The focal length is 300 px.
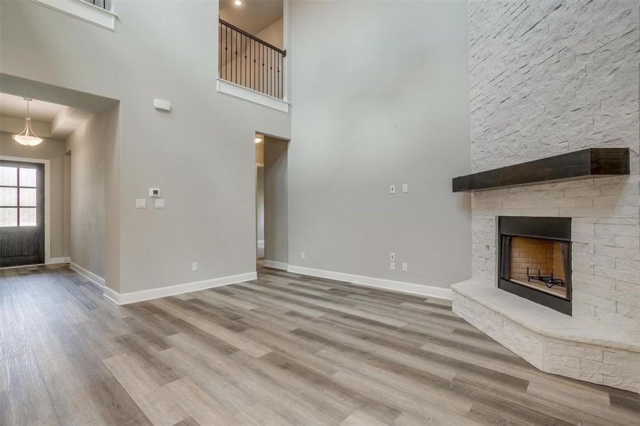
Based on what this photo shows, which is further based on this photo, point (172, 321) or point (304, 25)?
point (304, 25)

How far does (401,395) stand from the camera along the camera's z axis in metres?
1.81

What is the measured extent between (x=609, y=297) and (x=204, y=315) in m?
3.52

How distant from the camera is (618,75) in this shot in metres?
2.06

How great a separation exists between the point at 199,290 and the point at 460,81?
14.6 feet

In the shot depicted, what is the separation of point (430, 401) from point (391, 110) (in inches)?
145

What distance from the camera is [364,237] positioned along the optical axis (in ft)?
15.1

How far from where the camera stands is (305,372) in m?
2.08

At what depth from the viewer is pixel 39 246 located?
646 centimetres

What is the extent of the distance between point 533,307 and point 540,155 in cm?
132

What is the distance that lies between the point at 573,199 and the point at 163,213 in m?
4.42

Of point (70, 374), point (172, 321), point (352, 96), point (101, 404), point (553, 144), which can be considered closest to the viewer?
point (101, 404)

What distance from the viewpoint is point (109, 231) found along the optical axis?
12.8 feet

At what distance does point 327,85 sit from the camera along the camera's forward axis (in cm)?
515

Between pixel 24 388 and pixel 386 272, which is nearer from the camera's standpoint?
pixel 24 388

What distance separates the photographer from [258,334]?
2.73 m

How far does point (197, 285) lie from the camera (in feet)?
14.2

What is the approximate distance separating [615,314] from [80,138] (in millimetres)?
7531

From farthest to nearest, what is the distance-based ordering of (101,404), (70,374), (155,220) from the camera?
1. (155,220)
2. (70,374)
3. (101,404)

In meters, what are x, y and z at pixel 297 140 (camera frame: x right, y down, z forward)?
(-0.43, -1.35, 5.59)

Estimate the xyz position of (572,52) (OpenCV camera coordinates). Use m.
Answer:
(1.99, -1.27, 2.34)

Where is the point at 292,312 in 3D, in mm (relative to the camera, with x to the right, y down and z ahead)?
(-311, 1114, 3348)

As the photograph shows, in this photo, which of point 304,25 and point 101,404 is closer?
point 101,404
